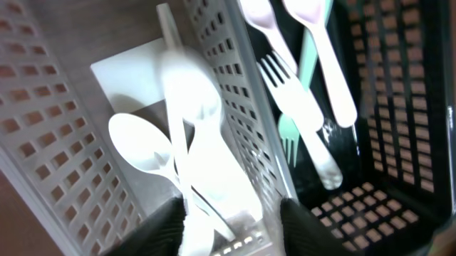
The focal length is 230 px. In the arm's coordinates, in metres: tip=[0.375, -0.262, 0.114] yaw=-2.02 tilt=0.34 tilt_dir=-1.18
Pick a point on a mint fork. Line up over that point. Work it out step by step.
Mint fork: at (287, 131)
Spot straight below the gripper: (200, 144)
Offset right in the image ~ 0.077 m
Offset up in the image ~ 0.008 m
Image right, in the arm's axes = (cos(yaw), sin(yaw)) = (cos(-2.02), sin(-2.02)) = (-0.434, -0.901)
Image up, in the arm's axes = (-sin(yaw), cos(yaw)) = (0.901, -0.434)
Move = offset right * image right + offset up * image up = 0.077 * (-0.434, -0.901) + 0.008 * (0.901, -0.434) = (-0.026, -0.073) m
New position = tip + move = (0.375, -0.262) + (-0.026, -0.073) = (0.349, -0.335) m
Length of the move = sqrt((-0.026)**2 + (-0.073)**2) = 0.077 m
Already lined up (within 0.02 m)? 0.077 >= 0.02, so no
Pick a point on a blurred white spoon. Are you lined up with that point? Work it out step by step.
Blurred white spoon: at (191, 92)
Spot straight below the gripper: (200, 144)
Offset right in the image ~ -0.007 m
Offset up in the image ~ 0.043 m
Image right, in the arm's axes = (cos(yaw), sin(yaw)) = (cos(-2.02), sin(-2.02)) = (-0.434, -0.901)
Image up, in the arm's axes = (-sin(yaw), cos(yaw)) = (0.901, -0.434)
Move = offset right * image right + offset up * image up = -0.007 * (-0.434, -0.901) + 0.043 * (0.901, -0.434) = (0.042, -0.012) m
New position = tip + move = (0.375, -0.262) + (0.042, -0.012) = (0.417, -0.274) m
Length of the move = sqrt(0.042**2 + (-0.012)**2) = 0.044 m
Lined up (within 0.02 m)? 0.044 >= 0.02, so no
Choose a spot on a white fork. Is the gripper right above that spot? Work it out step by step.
White fork: at (303, 113)
Spot straight below the gripper: (200, 144)
Offset right in the image ~ 0.090 m
Offset up in the image ~ 0.025 m
Image right, in the arm's axes = (cos(yaw), sin(yaw)) = (cos(-2.02), sin(-2.02)) = (-0.434, -0.901)
Image up, in the arm's axes = (-sin(yaw), cos(yaw)) = (0.901, -0.434)
Move = offset right * image right + offset up * image up = 0.090 * (-0.434, -0.901) + 0.025 * (0.901, -0.434) = (-0.017, -0.092) m
New position = tip + move = (0.375, -0.262) + (-0.017, -0.092) = (0.358, -0.354) m
Length of the move = sqrt((-0.017)**2 + (-0.092)**2) = 0.094 m
Lined up (within 0.02 m)? 0.094 >= 0.02, so no
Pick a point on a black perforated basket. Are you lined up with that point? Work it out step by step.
Black perforated basket: at (399, 107)
Spot straight below the gripper: (200, 144)
Offset right in the image ~ 0.156 m
Offset up in the image ~ 0.033 m
Image right, in the arm's axes = (cos(yaw), sin(yaw)) = (cos(-2.02), sin(-2.02)) = (-0.434, -0.901)
Image up, in the arm's axes = (-sin(yaw), cos(yaw)) = (0.901, -0.434)
Move = offset right * image right + offset up * image up = 0.156 * (-0.434, -0.901) + 0.033 * (0.901, -0.434) = (-0.038, -0.155) m
New position = tip + move = (0.375, -0.262) + (-0.038, -0.155) = (0.337, -0.417) m
Length of the move = sqrt((-0.038)**2 + (-0.155)**2) = 0.160 m
Lined up (within 0.02 m)? 0.160 >= 0.02, so no
